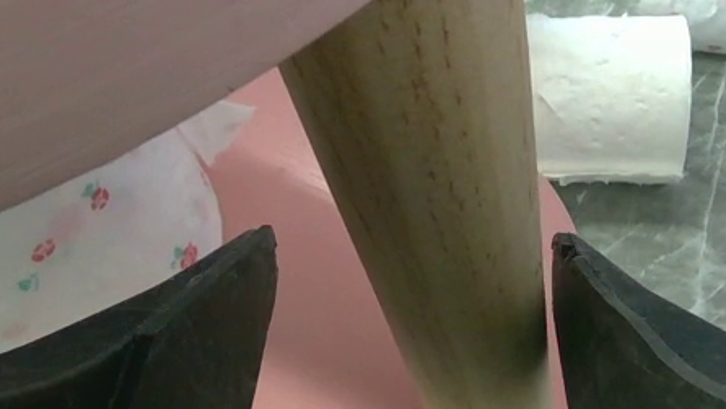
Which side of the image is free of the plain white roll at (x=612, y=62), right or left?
left
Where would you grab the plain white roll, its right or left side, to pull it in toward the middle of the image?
left
